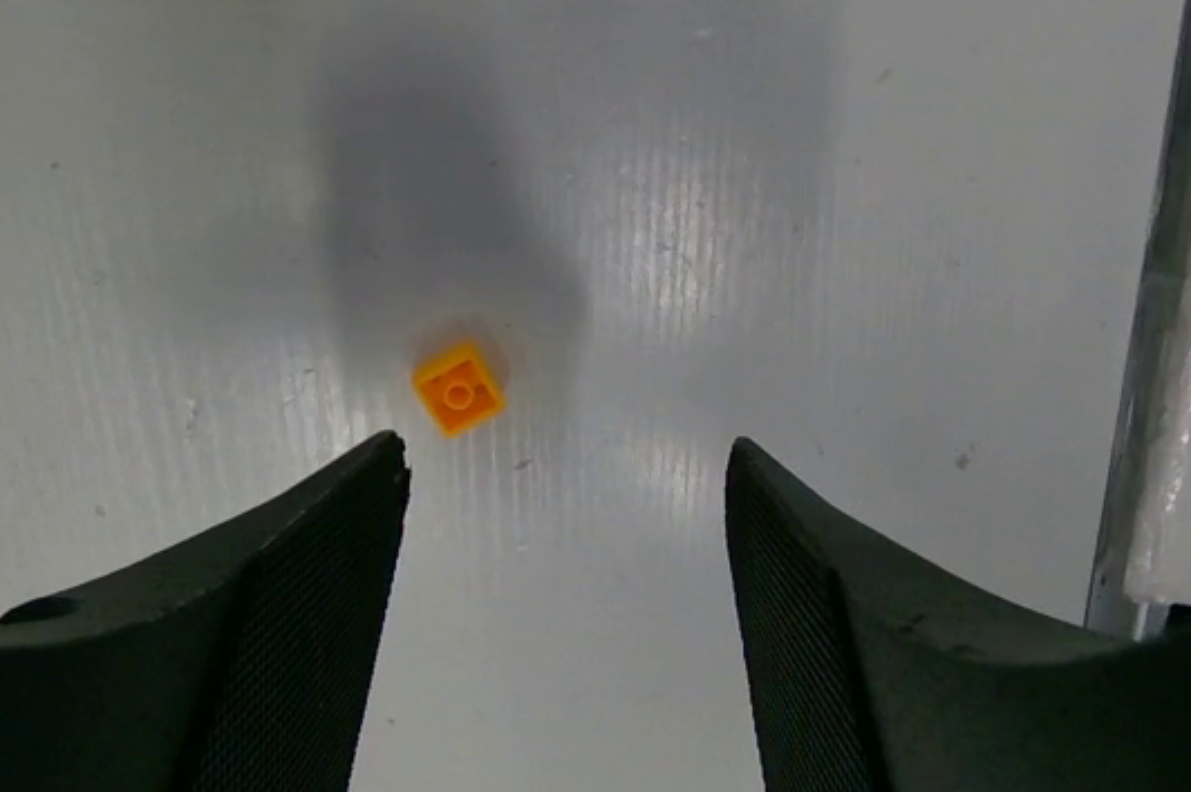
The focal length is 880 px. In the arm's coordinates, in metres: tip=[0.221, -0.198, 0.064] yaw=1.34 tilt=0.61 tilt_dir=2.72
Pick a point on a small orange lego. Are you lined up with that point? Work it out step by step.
Small orange lego: pixel (457, 390)
Where the gripper would land if it went straight down: (540, 353)
Error right in the picture ≈ -0.019 m
Error up in the picture ≈ -0.007 m
Picture right, in the arm's axes = (cos(yaw), sin(yaw)) = (cos(1.34), sin(1.34)) = (0.229, 0.973)
Picture up, in the arm's axes = (-sin(yaw), cos(yaw)) = (-0.973, 0.229)
Move = error right * picture right + error up * picture up = -0.019 * (0.229, 0.973) + (-0.007) * (-0.973, 0.229) = (0.002, -0.020) m
New position = tip + move = (0.221, -0.198) + (0.002, -0.020) = (0.223, -0.218) m
Length of the move = sqrt(0.002^2 + (-0.020)^2) = 0.02010 m
Lined up (within 0.02 m)? 0.02010 >= 0.02, so no
